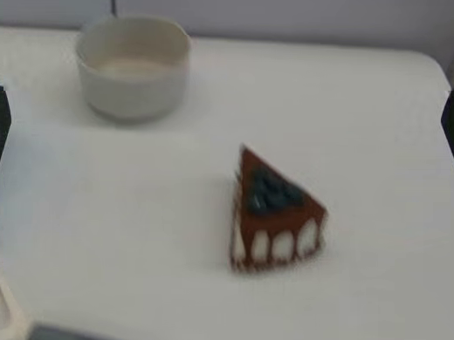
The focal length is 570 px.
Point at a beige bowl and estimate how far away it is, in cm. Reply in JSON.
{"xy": [134, 48], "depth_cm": 59.7}
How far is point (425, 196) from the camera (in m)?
0.49
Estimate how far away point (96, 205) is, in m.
0.48
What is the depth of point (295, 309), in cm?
40.3
